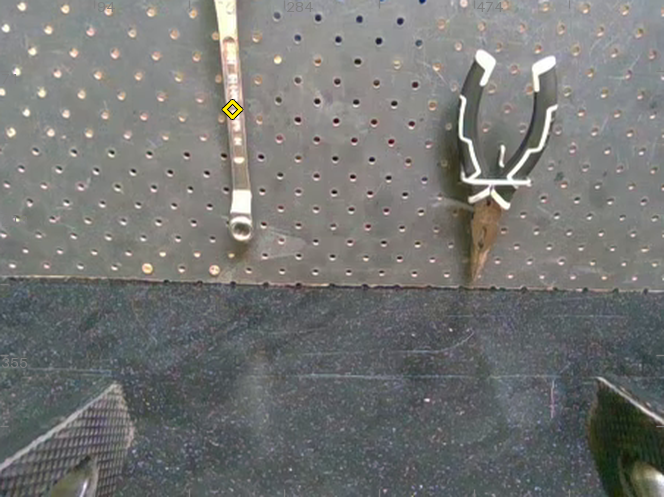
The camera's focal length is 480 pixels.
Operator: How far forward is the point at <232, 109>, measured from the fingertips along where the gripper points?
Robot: 23.8 centimetres
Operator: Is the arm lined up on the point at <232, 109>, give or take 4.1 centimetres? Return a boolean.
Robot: false
